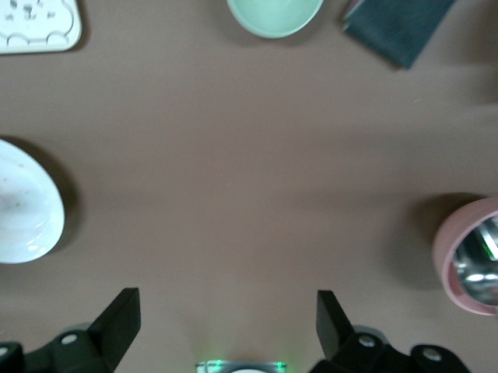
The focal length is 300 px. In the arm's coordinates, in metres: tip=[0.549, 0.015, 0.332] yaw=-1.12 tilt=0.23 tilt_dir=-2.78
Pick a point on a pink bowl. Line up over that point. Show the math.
Pink bowl: pixel (461, 223)
Going straight down, the gripper lands at: (246, 153)
Gap right in the image ≈ 0.326 m
Gap up in the image ≈ -0.096 m
Image right, in the arm's axes = (cos(yaw), sin(yaw)) = (cos(-1.12), sin(-1.12)) = (0.436, -0.900)
Image up, in the arm's axes = (-sin(yaw), cos(yaw)) = (0.900, 0.436)
Move = gap right × image right + gap up × image up = 0.326 × (0.436, -0.900) + (-0.096) × (0.900, 0.436) = (0.056, -0.335) m
Target = tip + move = (0.549, 0.015) + (0.056, -0.335) = (0.605, -0.320) m
Distance to move = √(0.056² + (-0.335)²) = 0.340 m
Lined up before moving (within 0.02 m)? 0.340 ≥ 0.02, so no
